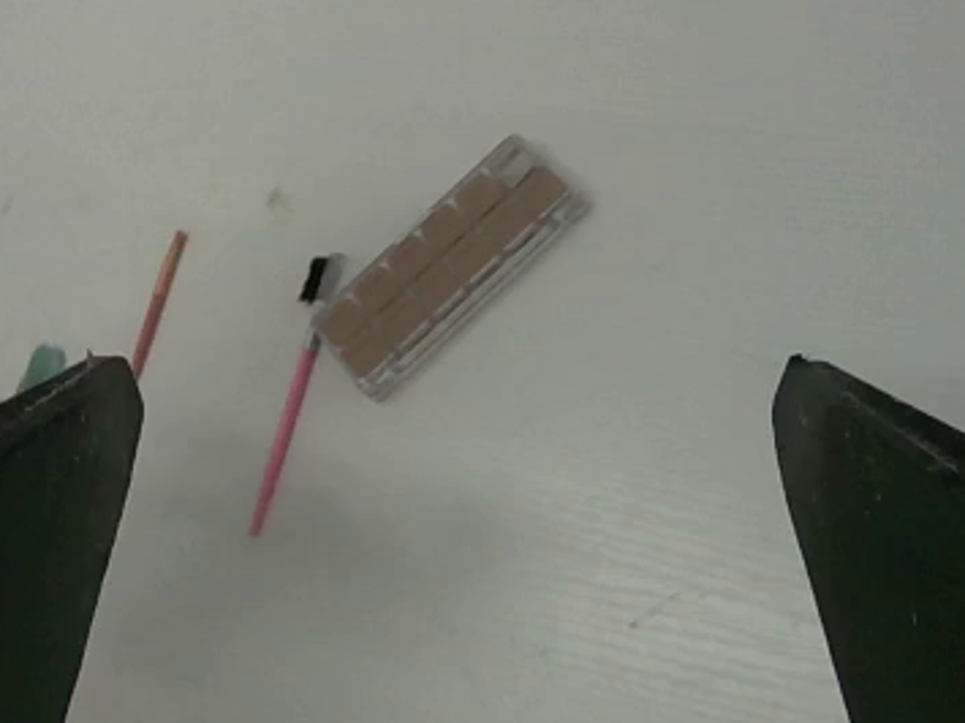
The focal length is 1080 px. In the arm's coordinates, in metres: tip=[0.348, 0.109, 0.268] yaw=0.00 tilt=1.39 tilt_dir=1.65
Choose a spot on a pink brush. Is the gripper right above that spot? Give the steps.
Pink brush: at (324, 273)
Going straight down, the gripper lands at: (756, 646)
Gap right in the image ≈ -0.177 m
Gap up in the image ≈ 0.175 m
Image right, in the arm's axes = (cos(yaw), sin(yaw)) = (cos(0.00), sin(0.00)) = (1.000, 0.000)
Image up, in the arm's axes = (-sin(yaw), cos(yaw)) = (0.000, 1.000)
Move = gap right · image right + gap up · image up = -0.177 · (1.000, 0.000) + 0.175 · (0.000, 1.000) = (-0.177, 0.175) m
Target = tip + move = (0.348, 0.109) + (-0.177, 0.175) = (0.171, 0.284) m
Length of the move = √((-0.177)² + 0.175²) = 0.249 m
Lined up (within 0.02 m)? 0.249 ≥ 0.02, so no
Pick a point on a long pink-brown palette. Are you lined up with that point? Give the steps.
Long pink-brown palette: at (509, 205)
Going straight down, the gripper lands at: (756, 646)
Gap right in the image ≈ -0.081 m
Gap up in the image ≈ 0.187 m
Image right, in the arm's axes = (cos(yaw), sin(yaw)) = (cos(0.00), sin(0.00)) = (1.000, 0.000)
Image up, in the arm's axes = (-sin(yaw), cos(yaw)) = (0.000, 1.000)
Move = gap right · image right + gap up · image up = -0.081 · (1.000, 0.000) + 0.187 · (0.000, 1.000) = (-0.081, 0.187) m
Target = tip + move = (0.348, 0.109) + (-0.081, 0.187) = (0.267, 0.296) m
Length of the move = √((-0.081)² + 0.187²) = 0.204 m
Lined up (within 0.02 m)? 0.204 ≥ 0.02, so no
